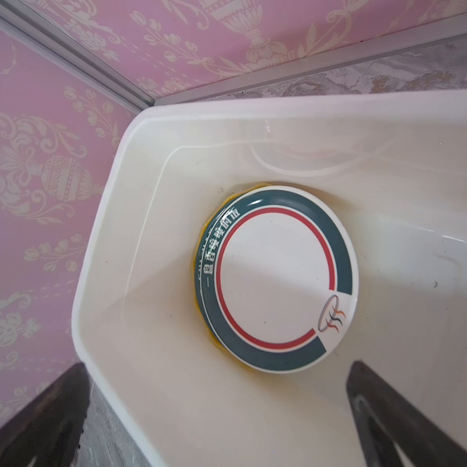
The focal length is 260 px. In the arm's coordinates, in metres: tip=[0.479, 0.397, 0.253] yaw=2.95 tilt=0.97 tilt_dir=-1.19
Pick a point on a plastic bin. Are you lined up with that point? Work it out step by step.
Plastic bin: at (448, 177)
Where the gripper would land if it went straight down: (338, 339)
Error right in the image ~ 0.088 m
Error up in the image ~ 0.086 m
Image right, in the arm's axes = (cos(yaw), sin(yaw)) = (cos(2.95), sin(2.95)) = (-0.982, 0.190)
Image up, in the arm's axes = (-sin(yaw), cos(yaw)) = (-0.190, -0.982)
Move = error right * image right + error up * image up = 0.088 * (-0.982, 0.190) + 0.086 * (-0.190, -0.982) = (-0.103, -0.068) m
New position = tip + move = (0.479, 0.397) + (-0.103, -0.068) = (0.376, 0.329) m
Distance to move = sqrt((-0.103)**2 + (-0.068)**2) = 0.123 m
Lined up (within 0.02 m)? 0.123 >= 0.02, so no
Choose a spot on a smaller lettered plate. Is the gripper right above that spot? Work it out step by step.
Smaller lettered plate: at (277, 279)
Where the gripper would land if it went straight down: (338, 339)
Error right in the image ~ -0.060 m
Error up in the image ~ 0.053 m
Image right, in the arm's axes = (cos(yaw), sin(yaw)) = (cos(2.95), sin(2.95)) = (-0.982, 0.190)
Image up, in the arm's axes = (-sin(yaw), cos(yaw)) = (-0.190, -0.982)
Move = error right * image right + error up * image up = -0.060 * (-0.982, 0.190) + 0.053 * (-0.190, -0.982) = (0.049, -0.063) m
New position = tip + move = (0.479, 0.397) + (0.049, -0.063) = (0.528, 0.334) m
Distance to move = sqrt(0.049**2 + (-0.063)**2) = 0.080 m
Lined up (within 0.02 m)? 0.080 >= 0.02, so no
